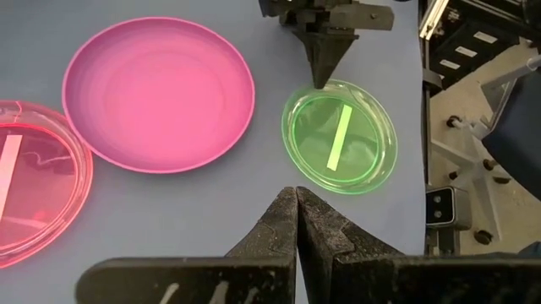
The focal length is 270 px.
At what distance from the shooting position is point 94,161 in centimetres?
27.6

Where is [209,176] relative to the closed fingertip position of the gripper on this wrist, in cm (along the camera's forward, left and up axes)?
(18.9, 7.9, -0.4)

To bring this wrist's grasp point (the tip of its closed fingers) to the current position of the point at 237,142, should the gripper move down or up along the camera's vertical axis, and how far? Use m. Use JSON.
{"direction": "up", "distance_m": 0.033}

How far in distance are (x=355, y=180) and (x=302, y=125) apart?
0.094 m

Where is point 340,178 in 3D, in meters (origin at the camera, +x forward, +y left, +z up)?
(0.331, -0.082, -0.029)

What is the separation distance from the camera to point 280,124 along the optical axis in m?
0.340

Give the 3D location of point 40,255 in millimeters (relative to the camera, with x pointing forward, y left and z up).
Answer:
(240, 206, -89)

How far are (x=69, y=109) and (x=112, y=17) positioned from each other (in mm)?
143

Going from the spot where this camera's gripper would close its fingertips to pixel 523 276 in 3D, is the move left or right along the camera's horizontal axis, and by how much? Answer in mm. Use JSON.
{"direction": "right", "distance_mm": 22}

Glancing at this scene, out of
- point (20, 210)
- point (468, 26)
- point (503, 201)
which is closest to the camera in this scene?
point (20, 210)

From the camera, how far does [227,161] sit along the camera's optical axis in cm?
30.8

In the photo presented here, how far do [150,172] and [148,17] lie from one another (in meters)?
0.192

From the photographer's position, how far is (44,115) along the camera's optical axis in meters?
0.278

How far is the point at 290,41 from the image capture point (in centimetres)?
38.9

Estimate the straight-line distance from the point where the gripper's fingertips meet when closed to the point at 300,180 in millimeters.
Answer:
213

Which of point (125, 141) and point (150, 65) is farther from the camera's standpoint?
point (150, 65)

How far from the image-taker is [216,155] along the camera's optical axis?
28.1cm

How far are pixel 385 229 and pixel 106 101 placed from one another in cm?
34.6

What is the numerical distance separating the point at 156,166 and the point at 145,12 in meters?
0.215

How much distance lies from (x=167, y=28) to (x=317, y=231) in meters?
0.341

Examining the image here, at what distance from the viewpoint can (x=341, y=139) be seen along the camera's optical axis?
35.2cm

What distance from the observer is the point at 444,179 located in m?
1.298

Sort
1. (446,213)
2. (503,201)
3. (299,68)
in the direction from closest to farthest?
(446,213) < (299,68) < (503,201)

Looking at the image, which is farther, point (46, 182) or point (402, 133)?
point (402, 133)

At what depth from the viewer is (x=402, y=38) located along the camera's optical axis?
448 mm

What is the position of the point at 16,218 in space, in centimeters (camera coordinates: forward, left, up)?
(24.3, 22.9, -5.7)
